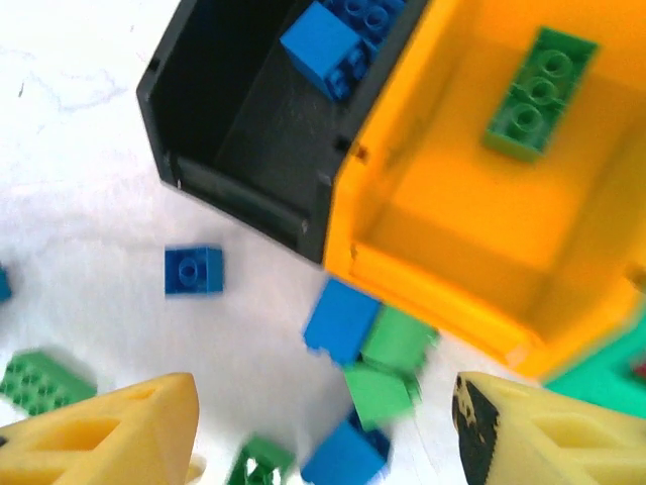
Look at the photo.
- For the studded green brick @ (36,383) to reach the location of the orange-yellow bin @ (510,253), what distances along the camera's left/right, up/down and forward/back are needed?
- right: 30.5 cm, up: 9.3 cm, back: 5.3 cm
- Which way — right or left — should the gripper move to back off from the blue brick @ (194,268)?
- right
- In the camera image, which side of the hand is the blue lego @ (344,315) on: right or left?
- right
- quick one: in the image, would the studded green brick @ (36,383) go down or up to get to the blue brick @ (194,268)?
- up
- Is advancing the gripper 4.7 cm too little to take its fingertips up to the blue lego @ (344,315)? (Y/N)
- Y
